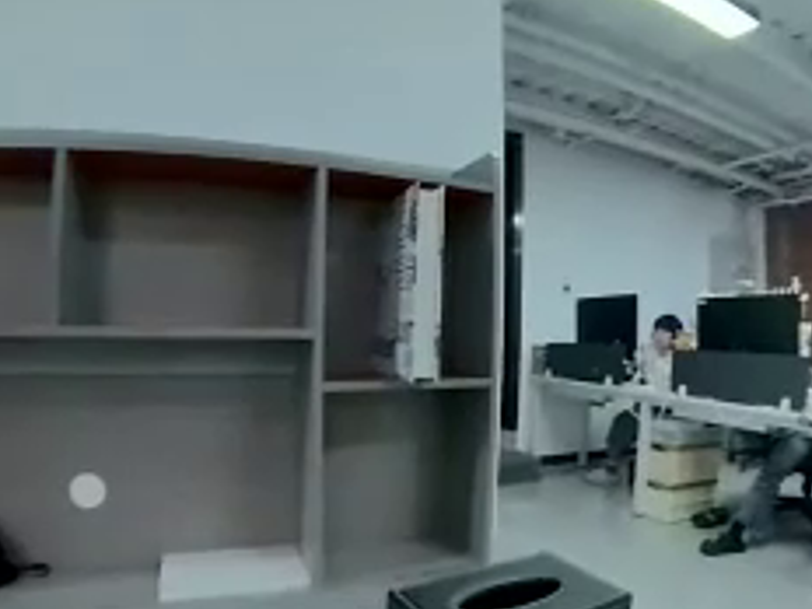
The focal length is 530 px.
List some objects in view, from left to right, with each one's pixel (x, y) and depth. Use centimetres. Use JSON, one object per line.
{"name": "white box", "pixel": [274, 568], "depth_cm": 69.7}
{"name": "white box", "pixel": [414, 264], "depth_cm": 65.5}
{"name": "black computer monitor", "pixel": [610, 320], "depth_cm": 357.0}
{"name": "black computer monitor", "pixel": [747, 323], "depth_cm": 248.0}

